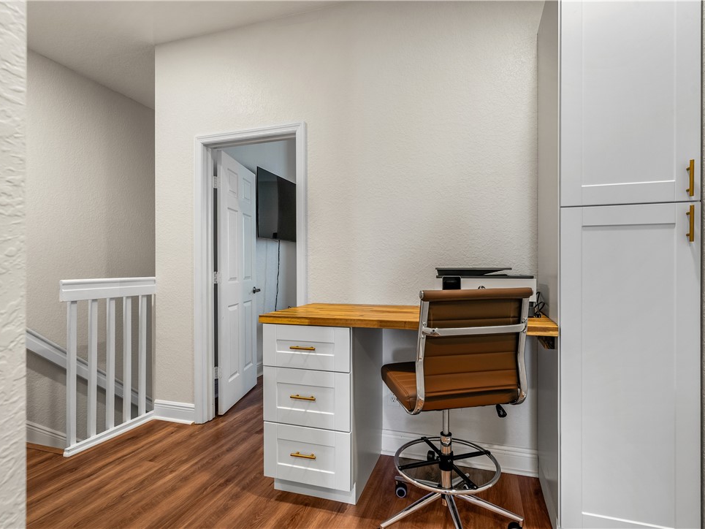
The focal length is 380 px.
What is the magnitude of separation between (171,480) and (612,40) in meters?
2.88

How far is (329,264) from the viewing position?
2466 mm

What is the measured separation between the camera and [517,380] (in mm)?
1545

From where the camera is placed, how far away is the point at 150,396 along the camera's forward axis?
12.9 ft

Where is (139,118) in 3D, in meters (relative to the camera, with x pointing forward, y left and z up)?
(4.03, 2.19, 1.51)

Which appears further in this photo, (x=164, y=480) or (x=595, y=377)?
(x=164, y=480)

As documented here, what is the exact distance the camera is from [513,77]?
2.10 meters

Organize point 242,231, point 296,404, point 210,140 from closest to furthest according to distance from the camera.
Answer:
point 296,404 → point 210,140 → point 242,231

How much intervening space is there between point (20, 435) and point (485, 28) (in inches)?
101

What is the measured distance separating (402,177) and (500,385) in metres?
1.31

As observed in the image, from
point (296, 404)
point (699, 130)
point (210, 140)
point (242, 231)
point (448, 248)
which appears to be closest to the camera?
point (699, 130)

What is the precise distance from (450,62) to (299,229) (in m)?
1.34

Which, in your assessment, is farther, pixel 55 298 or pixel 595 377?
pixel 55 298

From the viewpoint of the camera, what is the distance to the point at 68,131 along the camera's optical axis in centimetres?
334

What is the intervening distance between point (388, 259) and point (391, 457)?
1167 millimetres

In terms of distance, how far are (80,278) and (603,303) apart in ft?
12.8

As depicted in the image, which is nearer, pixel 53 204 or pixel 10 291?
pixel 10 291

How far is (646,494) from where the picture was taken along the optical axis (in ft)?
4.72

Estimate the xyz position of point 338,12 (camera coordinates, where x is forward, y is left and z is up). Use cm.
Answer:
(245, 9, 161)

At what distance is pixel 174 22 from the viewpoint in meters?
2.66

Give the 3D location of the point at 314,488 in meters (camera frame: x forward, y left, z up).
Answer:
(1.87, 0.18, -1.09)

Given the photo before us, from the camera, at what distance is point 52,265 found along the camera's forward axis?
3207 mm

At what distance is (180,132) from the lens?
9.44ft
